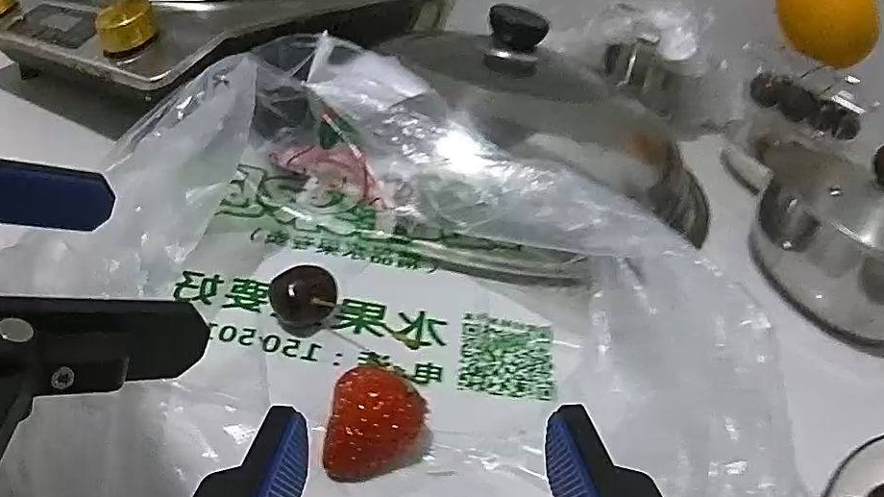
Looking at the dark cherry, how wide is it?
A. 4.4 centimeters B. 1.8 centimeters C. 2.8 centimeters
C
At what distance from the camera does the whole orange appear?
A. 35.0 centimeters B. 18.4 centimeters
A
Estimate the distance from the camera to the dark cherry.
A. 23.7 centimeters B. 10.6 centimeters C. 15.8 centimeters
A
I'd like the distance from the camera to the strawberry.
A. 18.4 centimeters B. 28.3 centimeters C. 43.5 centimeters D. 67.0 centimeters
A
